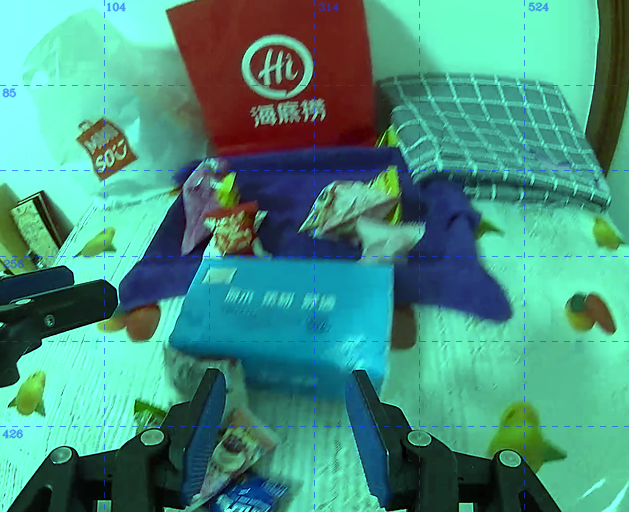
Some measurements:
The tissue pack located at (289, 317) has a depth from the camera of 204 mm.
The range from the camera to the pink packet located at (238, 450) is 174 mm.
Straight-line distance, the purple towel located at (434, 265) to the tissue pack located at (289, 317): 134 mm.
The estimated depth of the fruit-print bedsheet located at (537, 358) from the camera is 214 mm.
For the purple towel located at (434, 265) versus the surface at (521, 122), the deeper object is the surface at (521, 122).
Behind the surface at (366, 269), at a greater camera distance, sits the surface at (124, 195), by 220 mm.
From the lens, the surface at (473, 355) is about 228 mm away.
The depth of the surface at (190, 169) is 413 mm.
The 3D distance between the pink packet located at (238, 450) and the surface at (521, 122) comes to 543 mm.
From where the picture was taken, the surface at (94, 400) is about 225 mm away.
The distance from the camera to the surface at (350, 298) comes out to 209 mm.
